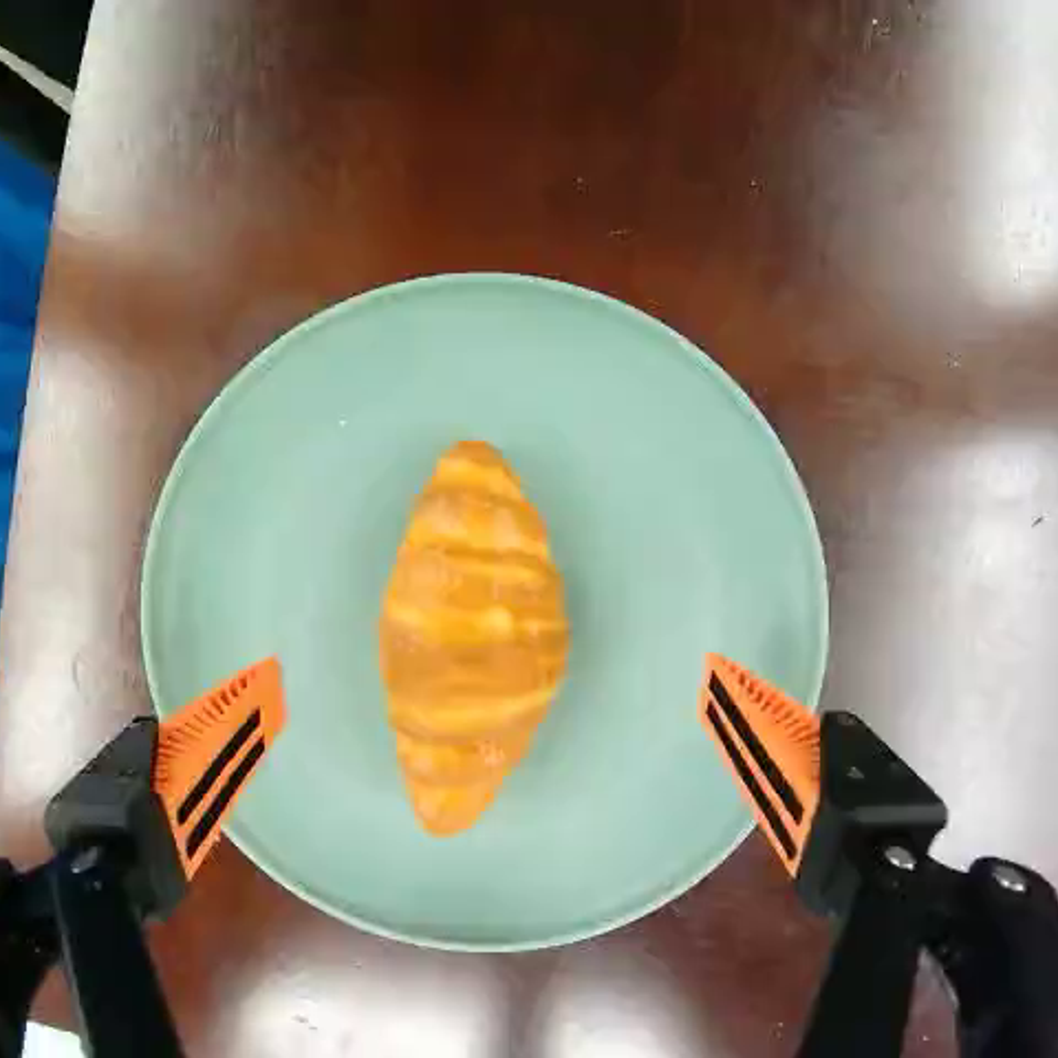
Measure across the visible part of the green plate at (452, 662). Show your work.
True size ~ 25.7 cm
Edges: (324, 907), (636, 312)
Size in the image = sqrt((636 - 324)**2 + (907 - 312)**2) = 672 px
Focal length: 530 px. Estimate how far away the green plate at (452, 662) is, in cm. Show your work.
Distance from the camera = focal length * true size / size in the image = 530 * 25.7 / 672 = 20.3 cm
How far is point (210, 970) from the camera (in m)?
0.231
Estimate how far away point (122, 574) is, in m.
0.219
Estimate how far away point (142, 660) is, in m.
0.221
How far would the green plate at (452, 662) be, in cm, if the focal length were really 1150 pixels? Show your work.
Distance from the camera = focal length * true size / size in the image = 1150 * 25.7 / 672 = 44.0 cm
